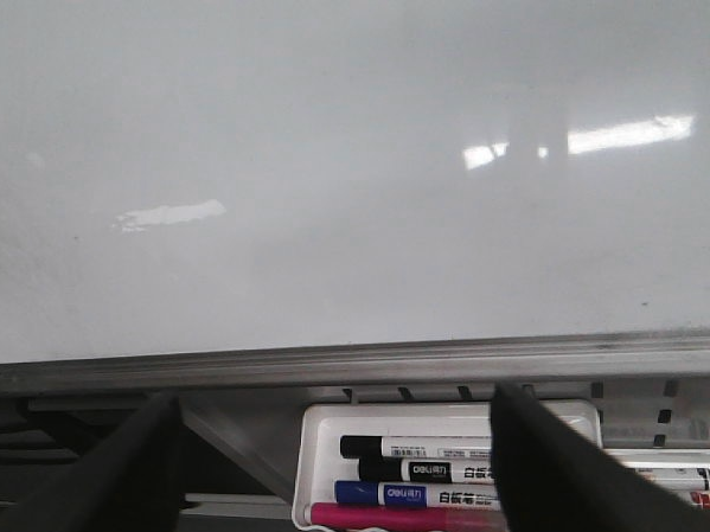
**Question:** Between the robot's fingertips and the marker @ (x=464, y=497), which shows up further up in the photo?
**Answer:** The robot's fingertips.

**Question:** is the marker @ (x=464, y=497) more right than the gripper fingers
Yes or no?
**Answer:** Yes.

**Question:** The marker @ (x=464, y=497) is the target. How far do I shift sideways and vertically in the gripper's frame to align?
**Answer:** Right 0.084 meters, down 0.193 meters.

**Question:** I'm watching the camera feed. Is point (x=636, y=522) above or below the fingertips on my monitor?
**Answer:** Below.

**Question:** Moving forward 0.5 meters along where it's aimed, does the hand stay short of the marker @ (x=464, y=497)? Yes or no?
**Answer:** No.

